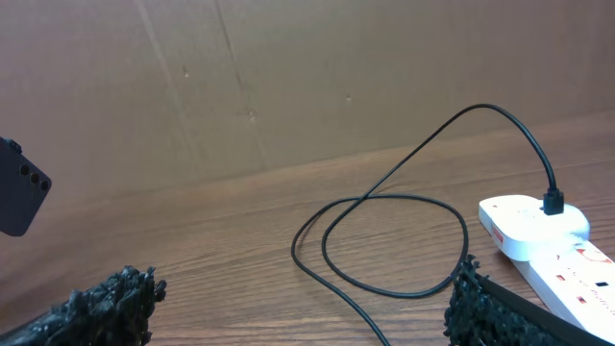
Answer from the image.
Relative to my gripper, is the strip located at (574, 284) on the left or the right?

right

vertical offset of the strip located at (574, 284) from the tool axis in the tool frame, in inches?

down: 4.5 in

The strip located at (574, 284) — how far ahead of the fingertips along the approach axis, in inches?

4.6 in

